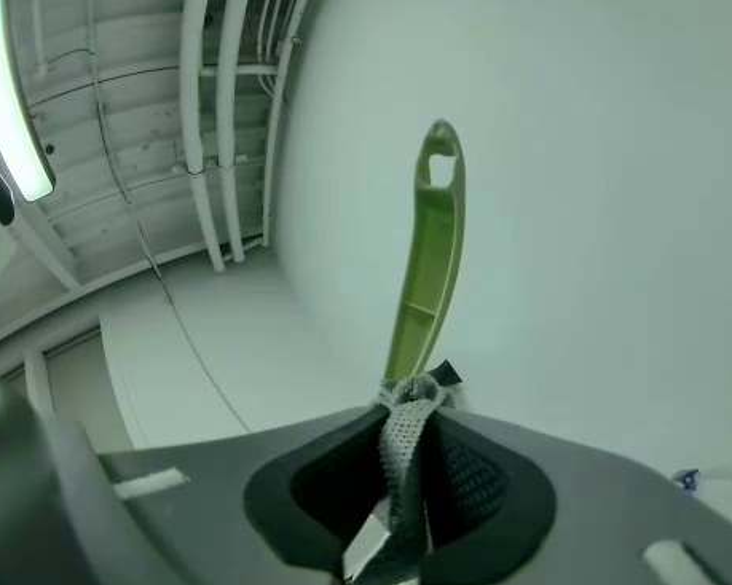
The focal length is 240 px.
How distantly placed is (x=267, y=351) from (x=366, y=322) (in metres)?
0.982

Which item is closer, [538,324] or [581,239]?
[581,239]

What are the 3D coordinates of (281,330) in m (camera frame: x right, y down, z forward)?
(-0.660, 0.296, 1.876)

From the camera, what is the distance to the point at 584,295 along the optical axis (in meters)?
0.376

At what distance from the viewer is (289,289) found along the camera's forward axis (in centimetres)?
205.2

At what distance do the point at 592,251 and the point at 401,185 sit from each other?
21.47 inches

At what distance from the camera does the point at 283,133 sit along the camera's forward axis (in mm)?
1233

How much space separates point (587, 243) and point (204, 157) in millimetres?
1742

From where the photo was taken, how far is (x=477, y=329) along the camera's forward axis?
0.654 m

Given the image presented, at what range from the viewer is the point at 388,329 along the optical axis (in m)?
1.056

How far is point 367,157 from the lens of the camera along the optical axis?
2.506 feet

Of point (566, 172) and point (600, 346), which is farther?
point (600, 346)

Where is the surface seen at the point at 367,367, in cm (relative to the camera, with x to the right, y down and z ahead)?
(0.2, 43.9, 139.6)

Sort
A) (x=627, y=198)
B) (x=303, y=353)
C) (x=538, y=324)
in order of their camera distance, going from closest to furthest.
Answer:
(x=627, y=198) → (x=538, y=324) → (x=303, y=353)

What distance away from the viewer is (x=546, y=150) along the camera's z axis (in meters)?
0.344

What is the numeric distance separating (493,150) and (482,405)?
805 millimetres

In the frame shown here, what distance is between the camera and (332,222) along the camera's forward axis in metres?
1.107

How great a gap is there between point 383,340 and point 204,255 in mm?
1802

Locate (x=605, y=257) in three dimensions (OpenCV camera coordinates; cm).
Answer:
(45.0, -6.6, 32.0)

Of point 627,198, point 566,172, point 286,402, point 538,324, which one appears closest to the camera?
point 627,198

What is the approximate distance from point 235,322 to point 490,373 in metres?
1.796

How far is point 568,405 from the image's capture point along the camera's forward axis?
18.65 inches
